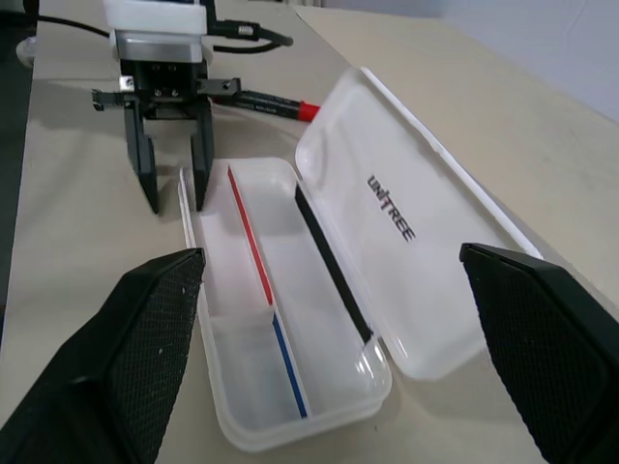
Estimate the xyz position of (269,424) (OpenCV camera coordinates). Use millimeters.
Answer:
(-16, 90, 178)

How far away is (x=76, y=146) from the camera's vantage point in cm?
30.2

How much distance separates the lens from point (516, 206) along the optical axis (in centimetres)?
38.0

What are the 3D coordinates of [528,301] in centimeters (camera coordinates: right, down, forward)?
(4.3, 1.3, 7.3)

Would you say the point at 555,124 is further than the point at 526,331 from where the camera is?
Yes

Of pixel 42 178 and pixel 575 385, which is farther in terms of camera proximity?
pixel 42 178

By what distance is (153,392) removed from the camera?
0.07 meters

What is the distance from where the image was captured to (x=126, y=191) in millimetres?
276

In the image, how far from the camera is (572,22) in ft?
2.13

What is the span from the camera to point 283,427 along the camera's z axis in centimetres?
17.5

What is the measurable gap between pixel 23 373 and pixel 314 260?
17.0 cm

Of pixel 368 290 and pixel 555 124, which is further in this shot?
pixel 555 124

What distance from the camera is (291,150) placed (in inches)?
14.32

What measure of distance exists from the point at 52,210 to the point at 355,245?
0.20 meters

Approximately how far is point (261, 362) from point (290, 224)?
0.371ft

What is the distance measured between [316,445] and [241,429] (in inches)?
1.40

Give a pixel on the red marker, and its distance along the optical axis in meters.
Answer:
[279,101], 0.399 meters

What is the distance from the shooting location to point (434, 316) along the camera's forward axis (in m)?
0.19
